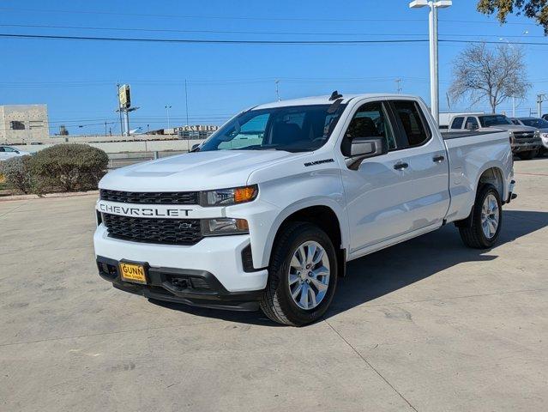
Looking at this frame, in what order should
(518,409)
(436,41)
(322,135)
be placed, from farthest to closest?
(436,41), (322,135), (518,409)

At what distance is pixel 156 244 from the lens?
4.46 metres

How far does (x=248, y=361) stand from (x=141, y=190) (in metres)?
1.57

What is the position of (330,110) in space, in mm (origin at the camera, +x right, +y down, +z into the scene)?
(543, -917, 5391)

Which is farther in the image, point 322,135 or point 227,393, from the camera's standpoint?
point 322,135

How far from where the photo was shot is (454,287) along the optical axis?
5637 millimetres

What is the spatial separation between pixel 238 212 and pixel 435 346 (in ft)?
5.84

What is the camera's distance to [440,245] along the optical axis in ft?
25.1

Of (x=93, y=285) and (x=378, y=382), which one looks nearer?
(x=378, y=382)

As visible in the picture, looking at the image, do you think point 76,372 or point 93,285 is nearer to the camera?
point 76,372

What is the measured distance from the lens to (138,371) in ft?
13.2

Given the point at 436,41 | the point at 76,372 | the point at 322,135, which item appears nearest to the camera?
the point at 76,372

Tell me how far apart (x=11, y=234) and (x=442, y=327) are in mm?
8119

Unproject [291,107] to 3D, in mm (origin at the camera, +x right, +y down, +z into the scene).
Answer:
(178, -1017, 5820)

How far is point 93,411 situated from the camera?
3.46m

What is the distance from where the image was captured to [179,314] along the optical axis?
5.21 m

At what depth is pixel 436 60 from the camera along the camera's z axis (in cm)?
2072

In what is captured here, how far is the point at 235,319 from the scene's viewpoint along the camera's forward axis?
4.99m

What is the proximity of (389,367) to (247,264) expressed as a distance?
1248 millimetres

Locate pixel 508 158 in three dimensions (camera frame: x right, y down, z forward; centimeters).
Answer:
(318, -64, 760)

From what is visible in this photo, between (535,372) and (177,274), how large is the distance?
2598 mm

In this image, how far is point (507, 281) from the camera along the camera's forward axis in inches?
229

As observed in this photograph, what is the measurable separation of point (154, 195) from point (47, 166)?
44.0 feet
